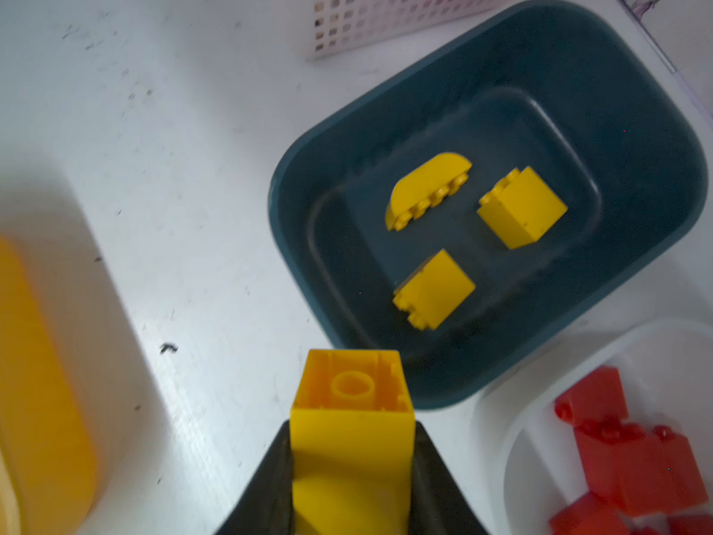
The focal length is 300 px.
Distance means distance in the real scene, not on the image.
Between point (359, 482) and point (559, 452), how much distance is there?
21.9 cm

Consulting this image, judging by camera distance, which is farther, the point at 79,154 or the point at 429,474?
the point at 79,154

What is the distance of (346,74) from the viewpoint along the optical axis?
0.830ft

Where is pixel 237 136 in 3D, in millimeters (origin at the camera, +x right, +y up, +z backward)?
(-98, 99, -240)

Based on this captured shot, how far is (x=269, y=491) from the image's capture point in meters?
0.066

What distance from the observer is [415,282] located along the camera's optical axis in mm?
202

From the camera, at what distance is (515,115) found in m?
0.253

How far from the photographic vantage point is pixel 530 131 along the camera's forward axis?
0.252 metres

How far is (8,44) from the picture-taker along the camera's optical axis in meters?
0.239

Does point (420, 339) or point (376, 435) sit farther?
point (420, 339)

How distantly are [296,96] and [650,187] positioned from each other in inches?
10.36

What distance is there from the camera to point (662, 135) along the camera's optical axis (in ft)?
0.645

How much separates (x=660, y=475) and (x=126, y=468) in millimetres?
357

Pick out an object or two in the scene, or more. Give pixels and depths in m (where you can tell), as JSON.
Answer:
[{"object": "yellow brick", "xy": [352, 417], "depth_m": 0.079}, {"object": "white tray", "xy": [517, 417]}, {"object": "teal tray", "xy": [656, 138], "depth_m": 0.200}]

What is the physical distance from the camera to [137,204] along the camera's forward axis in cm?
22.8

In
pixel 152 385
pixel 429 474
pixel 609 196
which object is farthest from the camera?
pixel 609 196

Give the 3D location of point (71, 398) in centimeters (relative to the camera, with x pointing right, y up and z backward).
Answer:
(-20.0, -8.6, -20.0)

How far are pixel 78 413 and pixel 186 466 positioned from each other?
0.083 m
